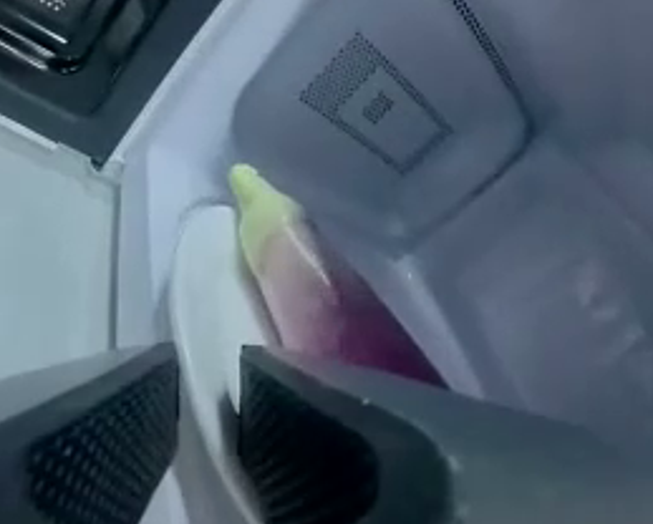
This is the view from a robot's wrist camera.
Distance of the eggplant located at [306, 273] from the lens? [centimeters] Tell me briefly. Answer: The eggplant located at [306, 273] appears at a camera distance of 14.9 cm.
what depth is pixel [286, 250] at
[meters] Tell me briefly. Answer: From the viewpoint of this photo, pixel [286, 250] is 0.149 m away.
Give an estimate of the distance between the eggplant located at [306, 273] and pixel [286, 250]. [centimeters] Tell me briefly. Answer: Straight-line distance, the eggplant located at [306, 273] to pixel [286, 250]: 1.2 cm.
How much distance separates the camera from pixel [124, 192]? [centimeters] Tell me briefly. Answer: The camera is separated from pixel [124, 192] by 18.5 cm.
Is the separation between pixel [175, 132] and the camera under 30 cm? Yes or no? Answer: Yes
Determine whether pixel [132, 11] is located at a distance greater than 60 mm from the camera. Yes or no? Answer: Yes
